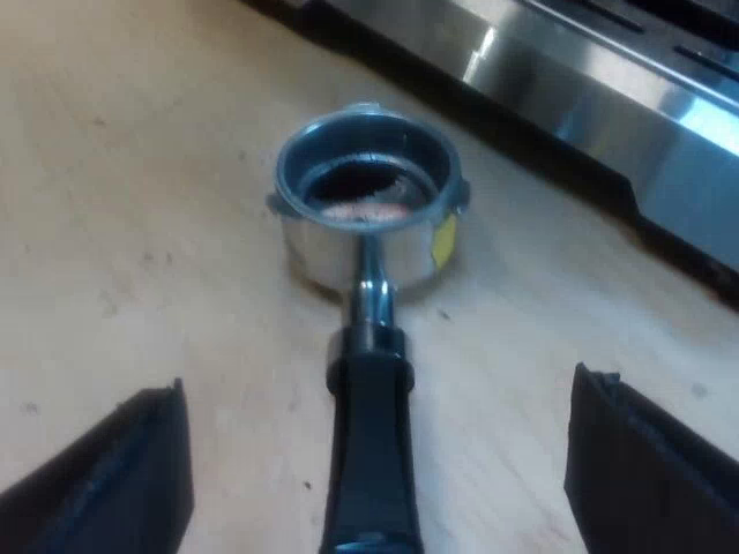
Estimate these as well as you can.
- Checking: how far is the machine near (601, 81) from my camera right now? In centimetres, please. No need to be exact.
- 24cm
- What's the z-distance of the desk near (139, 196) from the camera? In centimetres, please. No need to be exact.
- 27cm
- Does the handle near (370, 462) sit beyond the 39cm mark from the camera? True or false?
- false
